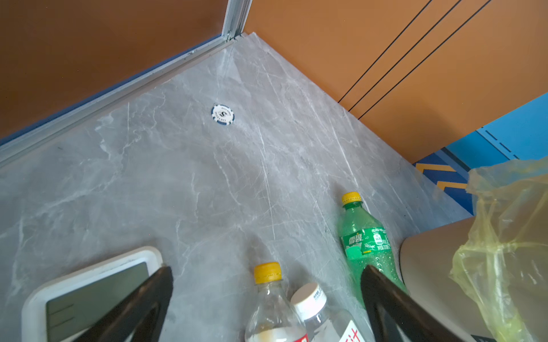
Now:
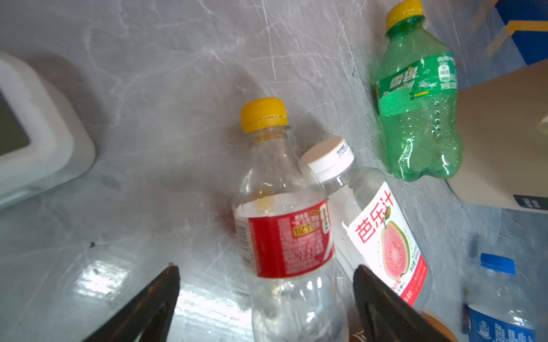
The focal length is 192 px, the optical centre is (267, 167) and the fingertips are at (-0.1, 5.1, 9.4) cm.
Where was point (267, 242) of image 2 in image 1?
out of view
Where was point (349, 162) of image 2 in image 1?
[323, 304]
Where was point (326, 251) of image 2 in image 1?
out of view
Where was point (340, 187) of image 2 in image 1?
[319, 324]
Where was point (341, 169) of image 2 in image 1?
[317, 309]
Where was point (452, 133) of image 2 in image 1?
[394, 281]
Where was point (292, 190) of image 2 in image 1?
[286, 325]
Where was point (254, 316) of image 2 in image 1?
out of view
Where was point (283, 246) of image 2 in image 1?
out of view
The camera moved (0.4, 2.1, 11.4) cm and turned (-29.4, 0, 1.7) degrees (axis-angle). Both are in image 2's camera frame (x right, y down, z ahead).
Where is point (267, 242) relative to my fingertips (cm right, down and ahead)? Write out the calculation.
In image 1: out of view, so can't triangulate
Depth by eye ~ 10.1 cm
Right of the camera ~ 0.0 cm
Down from the camera ~ 3.7 cm
From the fingertips = (right, down, depth) - fingertips = (0.0, 3.7, 10.1) - (-0.1, 5.1, 9.4) = (0.1, -1.4, 0.7) cm
Between the fingers? maybe
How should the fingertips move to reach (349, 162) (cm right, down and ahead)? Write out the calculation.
In image 1: (323, 304)
Lens distortion: small
Without the rotation = (323, 304) rotated by (29.4, 0, -1.7) degrees = (315, 186)
Shift in x = 315 - 349 = -34 px
Pixels from centre = 315 - 267 = 48 px
Depth = (focal length * move right - pixels from centre * move ahead) / shift = (192 * 0.4 - 48 * 11.4) / (-34) = (76.8 - 547.2) / (-34) = -470.4 / (-34) = 13.8 cm
Right of the camera = (x - centre x) * depth / focal length = (349 - 267) * 13.8 / 192 = 5.9 cm
Down from the camera = (y - centre y) * depth / focal length = (162 - 167) * 13.8 / 192 = -0.4 cm
From the fingertips = (right, down, depth) - fingertips = (5.9, -0.4, 13.8) - (-0.1, 5.1, 9.4) = (6.0, -5.5, 4.4) cm
Between the fingers? no
